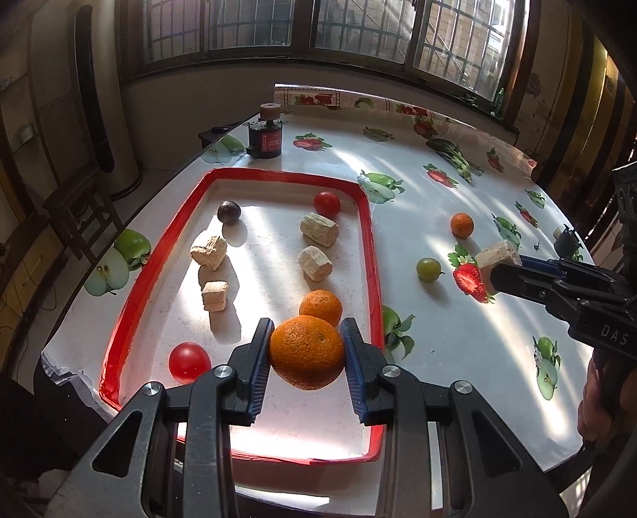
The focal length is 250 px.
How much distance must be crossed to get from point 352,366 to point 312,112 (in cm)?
62.3

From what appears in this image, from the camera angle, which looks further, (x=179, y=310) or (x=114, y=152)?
(x=114, y=152)

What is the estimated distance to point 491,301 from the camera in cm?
23.6

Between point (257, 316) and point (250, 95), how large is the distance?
1.481 m

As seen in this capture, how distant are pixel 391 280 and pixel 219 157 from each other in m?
0.319

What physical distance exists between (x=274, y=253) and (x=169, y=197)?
163 millimetres

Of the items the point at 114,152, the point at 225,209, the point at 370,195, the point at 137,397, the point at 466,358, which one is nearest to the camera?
the point at 137,397

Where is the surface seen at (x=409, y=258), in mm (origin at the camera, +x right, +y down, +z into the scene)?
(120, -4, 268)

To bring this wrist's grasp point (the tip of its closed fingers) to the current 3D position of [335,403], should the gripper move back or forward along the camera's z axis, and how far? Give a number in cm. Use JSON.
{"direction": "forward", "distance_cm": 3.1}

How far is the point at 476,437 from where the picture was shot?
1.65 inches

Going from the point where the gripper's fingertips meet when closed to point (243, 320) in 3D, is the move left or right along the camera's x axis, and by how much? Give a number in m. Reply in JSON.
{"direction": "left", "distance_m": 0.053}

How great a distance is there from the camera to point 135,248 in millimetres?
225

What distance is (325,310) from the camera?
0.182m

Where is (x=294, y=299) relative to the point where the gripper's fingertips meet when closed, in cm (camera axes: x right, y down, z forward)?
(-1.1, -0.1, 8.8)

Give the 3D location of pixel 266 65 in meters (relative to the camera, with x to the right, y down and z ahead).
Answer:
(-0.228, -1.117, 1.063)

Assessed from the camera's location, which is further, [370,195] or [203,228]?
[370,195]

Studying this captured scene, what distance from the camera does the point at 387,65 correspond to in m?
1.002

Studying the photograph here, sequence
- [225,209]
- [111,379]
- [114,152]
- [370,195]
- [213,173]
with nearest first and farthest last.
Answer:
[111,379]
[225,209]
[213,173]
[370,195]
[114,152]

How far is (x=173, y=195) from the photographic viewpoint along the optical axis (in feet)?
0.907

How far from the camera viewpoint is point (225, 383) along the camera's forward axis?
7.2cm

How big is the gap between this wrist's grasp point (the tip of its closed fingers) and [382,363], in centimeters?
5.5

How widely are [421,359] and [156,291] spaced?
9.96 inches

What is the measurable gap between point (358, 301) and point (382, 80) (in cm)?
132.3

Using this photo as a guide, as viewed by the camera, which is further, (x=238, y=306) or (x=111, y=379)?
(x=238, y=306)

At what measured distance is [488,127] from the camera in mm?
978

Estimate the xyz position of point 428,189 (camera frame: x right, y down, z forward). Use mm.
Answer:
(212, -126, 378)

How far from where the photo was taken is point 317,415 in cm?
15.5
